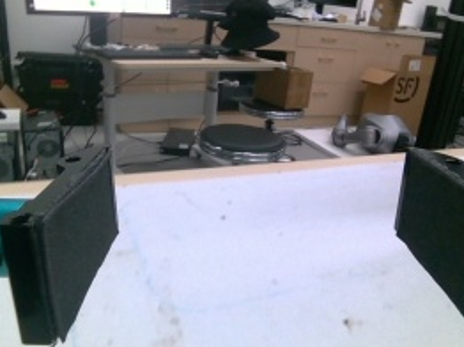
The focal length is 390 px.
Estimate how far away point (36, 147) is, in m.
1.574
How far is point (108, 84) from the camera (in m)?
1.793
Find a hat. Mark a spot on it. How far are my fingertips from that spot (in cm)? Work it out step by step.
Where the fingertips would meet: at (252, 175), depth: about 11.4 cm
Hat: at (248, 13), depth: about 168.6 cm
Ahead = object depth - fingertip depth = 168.6 - 11.4 = 157.2 cm
Right of the fingertips: about 11.6 cm
Down from the fingertips: about -60.9 cm
Total distance = sqrt(ahead^2 + right^2 + down^2) = sqrt(157.2^2 + 11.6^2 + (-60.9)^2) = 169.0 cm
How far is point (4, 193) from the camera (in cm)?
39.3
